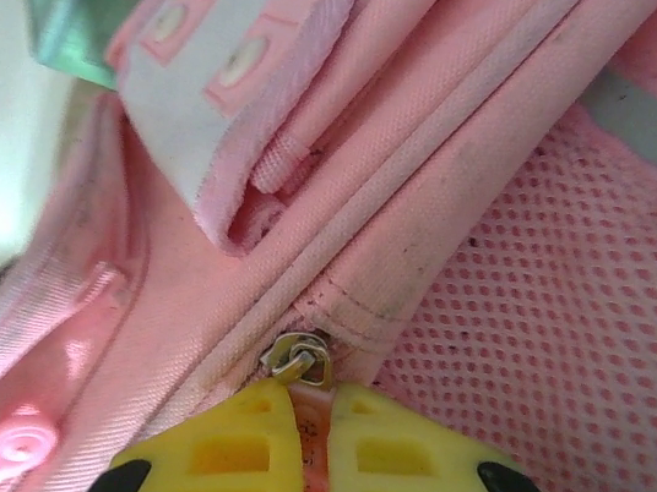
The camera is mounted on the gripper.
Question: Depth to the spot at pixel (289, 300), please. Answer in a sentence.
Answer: The distance between the lens and the spot at pixel (289, 300) is 8.2 centimeters.

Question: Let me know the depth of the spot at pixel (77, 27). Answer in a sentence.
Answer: Judging by eye, the spot at pixel (77, 27) is 34.5 centimeters from the camera.

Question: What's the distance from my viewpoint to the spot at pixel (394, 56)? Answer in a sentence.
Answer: The spot at pixel (394, 56) sits 8.8 centimeters from the camera.

